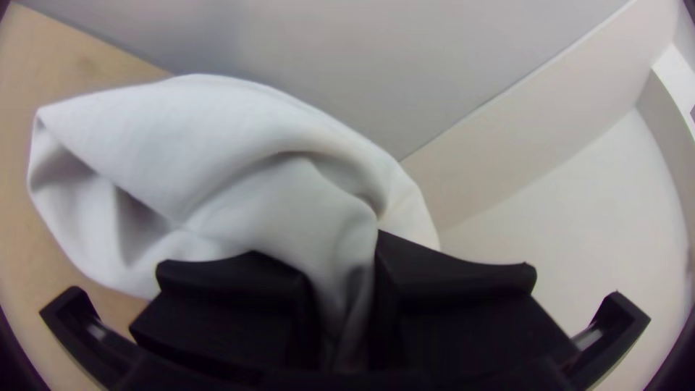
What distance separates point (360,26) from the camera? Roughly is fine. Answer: ~11 inches
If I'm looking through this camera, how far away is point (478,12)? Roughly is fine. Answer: ~11 inches
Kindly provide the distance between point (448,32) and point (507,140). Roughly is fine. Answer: ~18 inches
